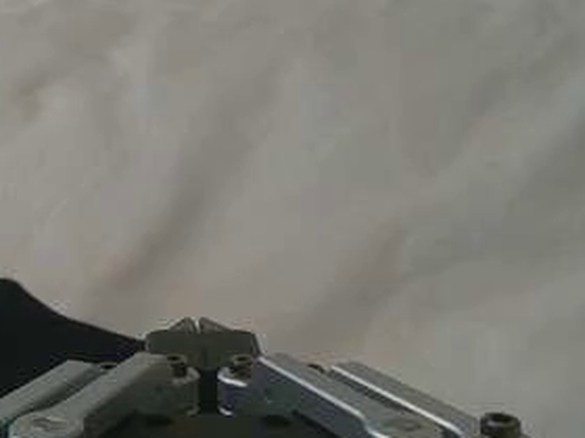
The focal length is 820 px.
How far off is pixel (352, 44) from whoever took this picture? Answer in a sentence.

Pixel (352, 44) has a depth from the camera of 42.3 centimetres.

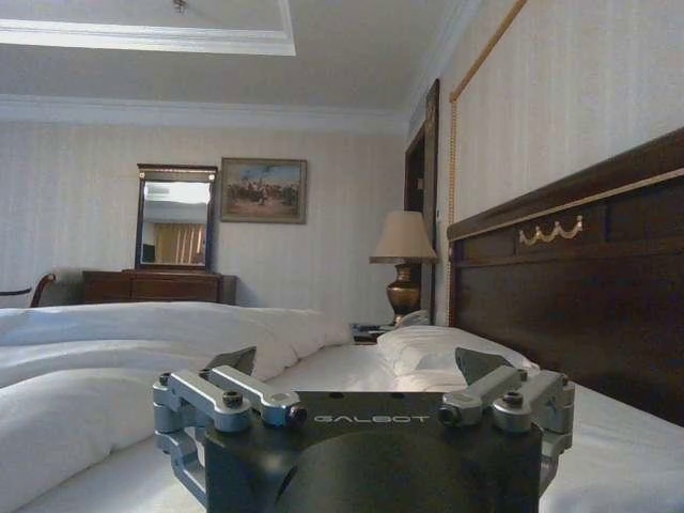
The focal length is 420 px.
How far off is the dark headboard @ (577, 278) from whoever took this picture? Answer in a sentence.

The dark headboard @ (577, 278) has a depth from the camera of 106.4 centimetres.

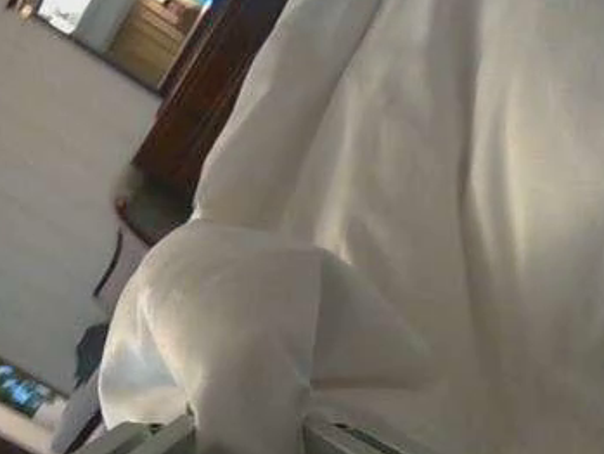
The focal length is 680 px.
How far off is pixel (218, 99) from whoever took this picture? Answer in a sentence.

Pixel (218, 99) has a depth from the camera of 323.8 centimetres.

